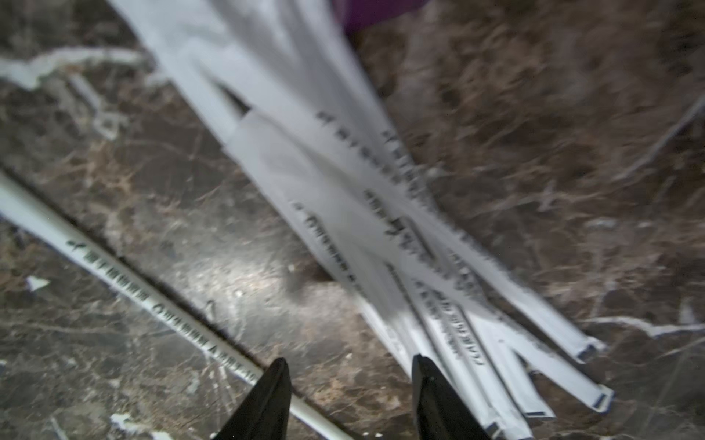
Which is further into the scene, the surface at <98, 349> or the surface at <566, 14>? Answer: the surface at <98, 349>
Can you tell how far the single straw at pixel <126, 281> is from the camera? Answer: 10.7 cm
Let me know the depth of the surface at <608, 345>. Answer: 13.8 cm
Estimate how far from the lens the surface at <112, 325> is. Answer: 11.4 cm
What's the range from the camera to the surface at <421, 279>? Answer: 10.0 cm
